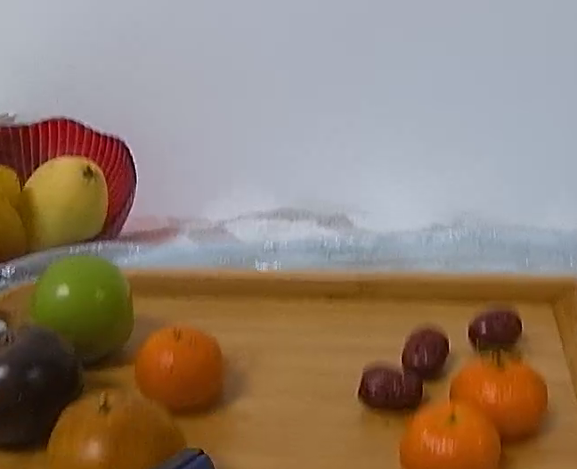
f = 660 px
the spot at column 43, row 300 camera range: 0.335 m
depth order the spot at column 540, row 342 vs the spot at column 553, row 393 - farther: the spot at column 540, row 342
farther item, the spot at column 208, row 349 vs the spot at column 434, row 430: the spot at column 208, row 349
the spot at column 383, row 382 depth: 0.283 m
spatial distance the spot at column 553, row 393 to the spot at column 208, row 349: 0.162 m
the spot at column 272, row 309 depth estimate: 0.403 m
